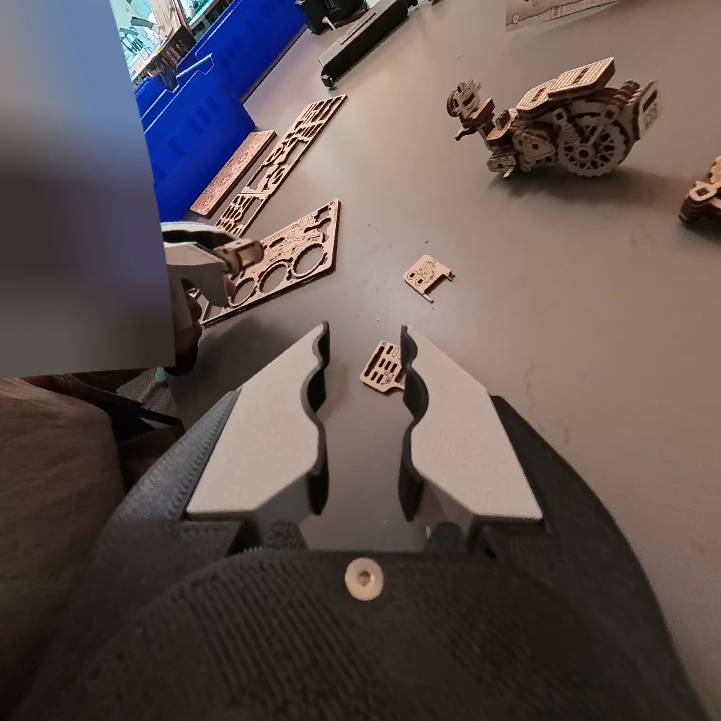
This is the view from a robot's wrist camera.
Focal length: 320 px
| farther of the partly built wooden motorcycle model at (565, 137) and the blue bin at (215, 95) | the blue bin |
| nearest to cam (the spot at (300, 23)|the spot at (233, 440)) | the spot at (233, 440) |
| range the partly built wooden motorcycle model at (565, 137) to the spot at (306, 116) | 40 cm |
| camera-to-spot at (306, 116) distance | 45 cm |
| sensor-to-spot at (292, 23) distance | 72 cm |
| distance from camera to the spot at (685, 367) | 12 cm |
